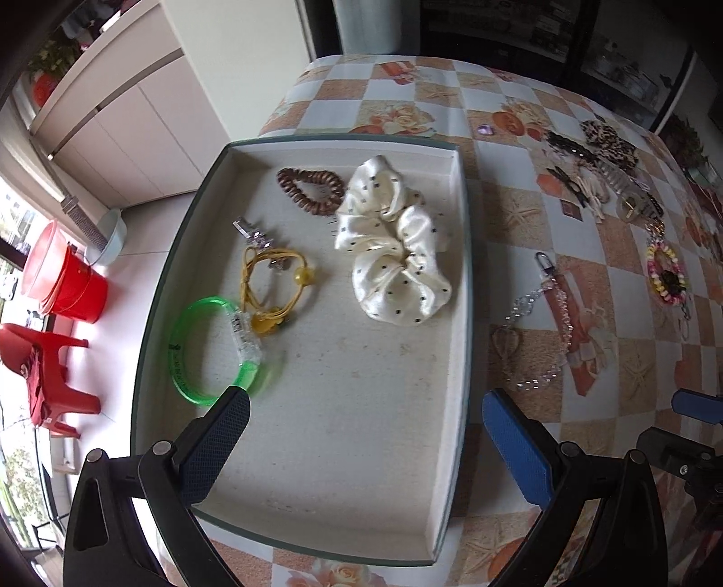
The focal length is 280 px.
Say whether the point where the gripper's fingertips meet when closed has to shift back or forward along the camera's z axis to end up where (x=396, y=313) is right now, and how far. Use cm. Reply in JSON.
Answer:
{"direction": "forward", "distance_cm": 3.4}

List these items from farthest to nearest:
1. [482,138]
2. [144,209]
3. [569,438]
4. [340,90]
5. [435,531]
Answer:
1. [144,209]
2. [340,90]
3. [482,138]
4. [569,438]
5. [435,531]

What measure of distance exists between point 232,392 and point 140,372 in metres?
0.120

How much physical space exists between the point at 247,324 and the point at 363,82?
34.4 centimetres

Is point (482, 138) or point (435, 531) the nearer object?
point (435, 531)

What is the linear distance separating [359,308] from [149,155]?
1108 mm

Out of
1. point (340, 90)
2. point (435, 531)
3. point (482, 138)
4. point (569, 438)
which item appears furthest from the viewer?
point (340, 90)

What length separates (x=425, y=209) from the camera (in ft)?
0.509

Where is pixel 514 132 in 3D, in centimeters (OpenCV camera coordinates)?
(17.1, -20.1, 23.8)

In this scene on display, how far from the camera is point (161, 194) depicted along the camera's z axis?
3.047 ft

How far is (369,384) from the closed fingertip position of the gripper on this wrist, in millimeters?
39

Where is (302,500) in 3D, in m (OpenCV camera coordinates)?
(-0.040, 0.125, 0.146)

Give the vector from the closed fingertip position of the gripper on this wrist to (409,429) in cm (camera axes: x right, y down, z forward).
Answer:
(2.8, 4.0, 2.7)

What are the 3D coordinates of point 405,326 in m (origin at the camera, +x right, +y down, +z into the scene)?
(0.026, 0.011, 0.177)

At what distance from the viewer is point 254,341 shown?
17.5 centimetres

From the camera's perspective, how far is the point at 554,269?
184 mm

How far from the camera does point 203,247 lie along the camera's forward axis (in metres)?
0.205

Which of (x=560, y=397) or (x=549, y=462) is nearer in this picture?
(x=549, y=462)

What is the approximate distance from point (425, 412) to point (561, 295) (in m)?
0.137

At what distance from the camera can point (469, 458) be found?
151 mm

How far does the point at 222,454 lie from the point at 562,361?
210 millimetres

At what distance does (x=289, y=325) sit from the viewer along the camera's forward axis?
180mm

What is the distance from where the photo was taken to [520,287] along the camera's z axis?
0.600 ft

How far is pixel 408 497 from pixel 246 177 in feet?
0.970

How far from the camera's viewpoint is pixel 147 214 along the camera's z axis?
1.014m

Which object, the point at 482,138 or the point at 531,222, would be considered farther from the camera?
the point at 482,138

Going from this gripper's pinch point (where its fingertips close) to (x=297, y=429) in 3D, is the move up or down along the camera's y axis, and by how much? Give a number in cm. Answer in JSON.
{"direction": "down", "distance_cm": 4.2}
